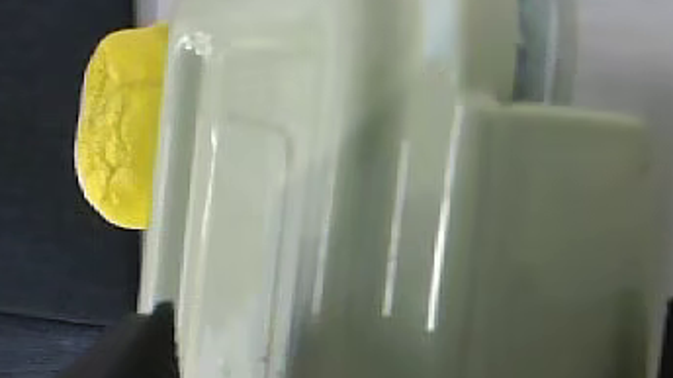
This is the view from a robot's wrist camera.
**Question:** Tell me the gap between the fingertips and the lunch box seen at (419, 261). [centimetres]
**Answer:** It measures 1.9 centimetres.

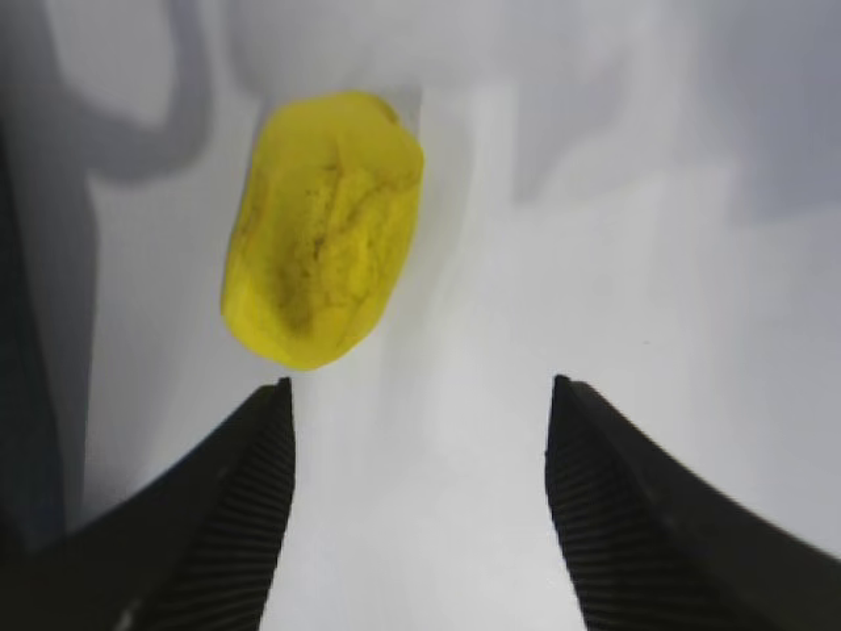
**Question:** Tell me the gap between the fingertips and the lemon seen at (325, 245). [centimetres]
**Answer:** It measures 4.2 centimetres.

